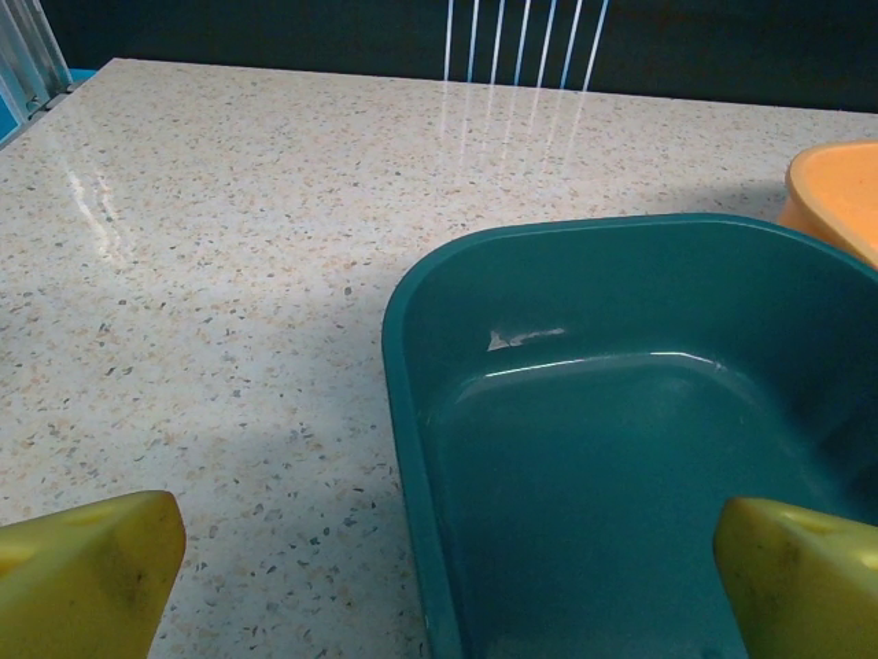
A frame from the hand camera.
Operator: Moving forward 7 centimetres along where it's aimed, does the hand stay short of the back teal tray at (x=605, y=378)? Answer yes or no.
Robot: Yes
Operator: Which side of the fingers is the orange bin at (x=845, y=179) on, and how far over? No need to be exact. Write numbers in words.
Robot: Right by eighteen centimetres
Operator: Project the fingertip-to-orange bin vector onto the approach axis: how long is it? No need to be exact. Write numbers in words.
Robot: Eighteen centimetres
